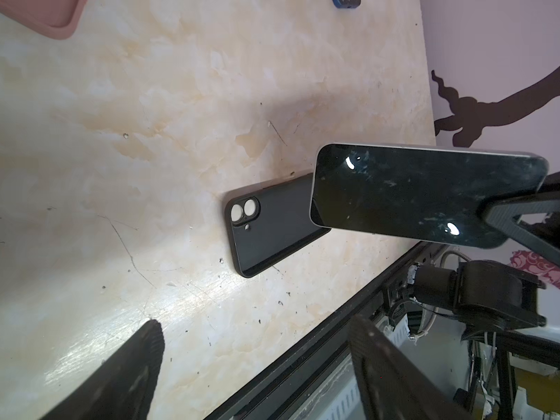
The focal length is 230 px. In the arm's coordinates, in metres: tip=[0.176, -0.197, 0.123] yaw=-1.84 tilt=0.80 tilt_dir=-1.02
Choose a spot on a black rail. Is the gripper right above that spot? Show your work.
Black rail: at (315, 349)
Going straight down, the gripper lands at: (169, 279)
Offset right in the picture ≈ 0.177 m
Offset up in the picture ≈ -0.101 m
Picture right, in the arm's axes = (cos(yaw), sin(yaw)) = (cos(-1.84), sin(-1.84)) = (-0.266, -0.964)
Picture up, in the arm's axes = (-sin(yaw), cos(yaw)) = (0.964, -0.266)
Move = offset right * picture right + offset up * picture up = 0.177 * (-0.266, -0.964) + (-0.101) * (0.964, -0.266) = (-0.144, -0.144) m
Target = tip + move = (0.176, -0.197) + (-0.144, -0.144) = (0.032, -0.341) m
Distance to move = sqrt((-0.144)^2 + (-0.144)^2) = 0.204 m
Lined up (within 0.02 m)? 0.204 >= 0.02, so no
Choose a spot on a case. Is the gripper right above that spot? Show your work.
Case: at (274, 233)
Going straight down, the gripper lands at: (169, 279)
Offset right in the picture ≈ 0.110 m
Offset up in the picture ≈ 0.033 m
Picture right, in the arm's axes = (cos(yaw), sin(yaw)) = (cos(-1.84), sin(-1.84)) = (-0.266, -0.964)
Picture up, in the arm's axes = (-sin(yaw), cos(yaw)) = (0.964, -0.266)
Move = offset right * picture right + offset up * picture up = 0.110 * (-0.266, -0.964) + 0.033 * (0.964, -0.266) = (0.003, -0.115) m
Target = tip + move = (0.176, -0.197) + (0.003, -0.115) = (0.179, -0.312) m
Distance to move = sqrt(0.003^2 + (-0.115)^2) = 0.115 m
Lined up (within 0.02 m)? 0.115 >= 0.02, so no
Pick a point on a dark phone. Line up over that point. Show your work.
Dark phone: at (424, 193)
Going straight down, the gripper lands at: (169, 279)
Offset right in the picture ≈ 0.146 m
Offset up in the picture ≈ 0.062 m
Picture right, in the arm's axes = (cos(yaw), sin(yaw)) = (cos(-1.84), sin(-1.84)) = (-0.266, -0.964)
Picture up, in the arm's axes = (-sin(yaw), cos(yaw)) = (0.964, -0.266)
Move = offset right * picture right + offset up * picture up = 0.146 * (-0.266, -0.964) + 0.062 * (0.964, -0.266) = (0.021, -0.157) m
Target = tip + move = (0.176, -0.197) + (0.021, -0.157) = (0.197, -0.354) m
Distance to move = sqrt(0.021^2 + (-0.157)^2) = 0.158 m
Lined up before the move (within 0.02 m)? 0.158 >= 0.02, so no
